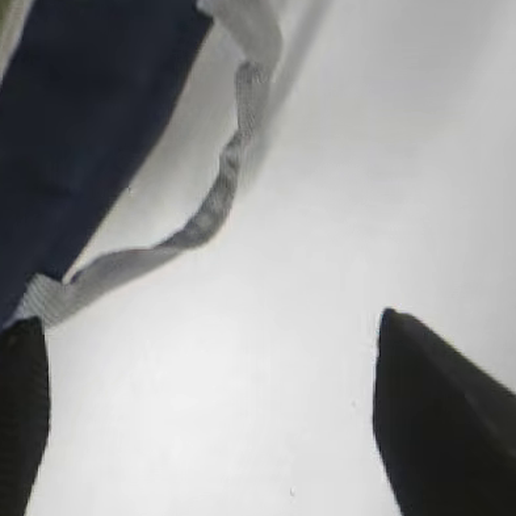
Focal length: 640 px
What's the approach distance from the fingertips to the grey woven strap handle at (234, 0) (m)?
0.110 m.
